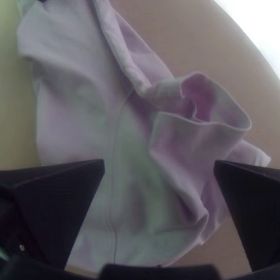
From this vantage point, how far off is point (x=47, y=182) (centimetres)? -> 6.0cm
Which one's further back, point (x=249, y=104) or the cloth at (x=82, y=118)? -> point (x=249, y=104)
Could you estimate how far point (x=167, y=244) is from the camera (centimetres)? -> 16.8cm
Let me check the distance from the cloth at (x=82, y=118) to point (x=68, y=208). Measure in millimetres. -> 131mm
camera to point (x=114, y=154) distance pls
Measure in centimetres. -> 18.5cm
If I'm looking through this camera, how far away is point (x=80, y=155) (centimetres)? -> 18.4cm
